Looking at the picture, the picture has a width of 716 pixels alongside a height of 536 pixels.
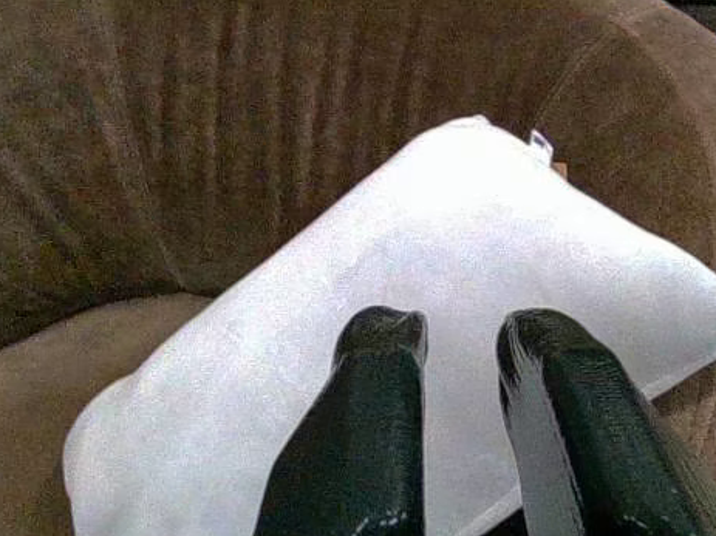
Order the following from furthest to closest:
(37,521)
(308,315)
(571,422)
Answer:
(37,521), (308,315), (571,422)

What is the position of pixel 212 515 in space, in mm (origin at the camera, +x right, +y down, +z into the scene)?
(-76, 130, 337)

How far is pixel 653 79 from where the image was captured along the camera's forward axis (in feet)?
1.359

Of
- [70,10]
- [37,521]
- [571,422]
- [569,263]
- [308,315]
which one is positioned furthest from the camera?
[70,10]

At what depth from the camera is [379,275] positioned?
353mm

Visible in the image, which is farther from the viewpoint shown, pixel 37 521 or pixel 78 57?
pixel 78 57

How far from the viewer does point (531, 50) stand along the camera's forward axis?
18.41 inches

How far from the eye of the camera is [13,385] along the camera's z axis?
23.45 inches

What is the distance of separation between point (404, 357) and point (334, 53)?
51.1cm

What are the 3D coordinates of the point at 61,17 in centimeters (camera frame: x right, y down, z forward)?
(-26.2, -22.2, 58.3)

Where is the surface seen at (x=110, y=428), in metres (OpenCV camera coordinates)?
(-0.156, 0.102, 0.411)

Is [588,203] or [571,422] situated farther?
[588,203]

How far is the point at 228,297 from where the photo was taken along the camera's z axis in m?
0.424

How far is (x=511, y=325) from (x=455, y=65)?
0.442 meters

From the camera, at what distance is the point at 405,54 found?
0.520m

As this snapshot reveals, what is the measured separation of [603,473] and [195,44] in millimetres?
591

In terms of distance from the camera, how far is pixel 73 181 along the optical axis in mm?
614

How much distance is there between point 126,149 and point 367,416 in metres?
0.603

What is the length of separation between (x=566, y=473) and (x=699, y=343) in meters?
0.250

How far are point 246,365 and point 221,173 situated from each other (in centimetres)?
28.7

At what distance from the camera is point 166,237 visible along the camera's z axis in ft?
2.137

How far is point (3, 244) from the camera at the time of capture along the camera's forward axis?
1.996 ft

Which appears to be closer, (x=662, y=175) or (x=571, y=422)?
(x=571, y=422)
